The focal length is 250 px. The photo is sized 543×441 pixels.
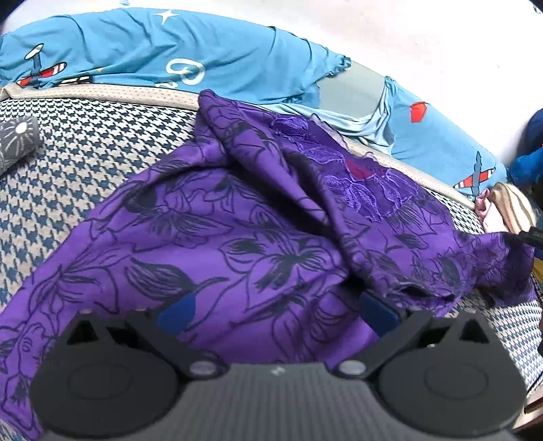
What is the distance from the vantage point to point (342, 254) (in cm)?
21.3

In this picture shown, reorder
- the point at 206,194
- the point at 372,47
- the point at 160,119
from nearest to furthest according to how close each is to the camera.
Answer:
the point at 206,194, the point at 160,119, the point at 372,47

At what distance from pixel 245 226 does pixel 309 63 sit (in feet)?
1.13

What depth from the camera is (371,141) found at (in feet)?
1.52

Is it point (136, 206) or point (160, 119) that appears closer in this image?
point (136, 206)

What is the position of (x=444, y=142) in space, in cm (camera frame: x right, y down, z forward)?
(40.4, -22.0, 48.9)

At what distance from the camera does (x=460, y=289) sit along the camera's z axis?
0.817 feet

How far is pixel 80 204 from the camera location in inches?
7.77

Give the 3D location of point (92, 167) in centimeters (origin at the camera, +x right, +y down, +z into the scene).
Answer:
(-21.5, -7.7, 23.0)

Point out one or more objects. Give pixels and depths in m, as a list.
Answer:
- purple dress [217,231]: 0.220 m

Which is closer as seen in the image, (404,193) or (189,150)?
(189,150)

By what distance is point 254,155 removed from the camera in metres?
0.24

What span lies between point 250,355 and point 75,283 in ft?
0.46

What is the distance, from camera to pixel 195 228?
21.8cm

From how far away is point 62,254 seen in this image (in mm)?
148

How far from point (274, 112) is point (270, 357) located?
389 millimetres

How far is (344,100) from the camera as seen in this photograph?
423mm

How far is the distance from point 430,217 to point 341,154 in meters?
0.17
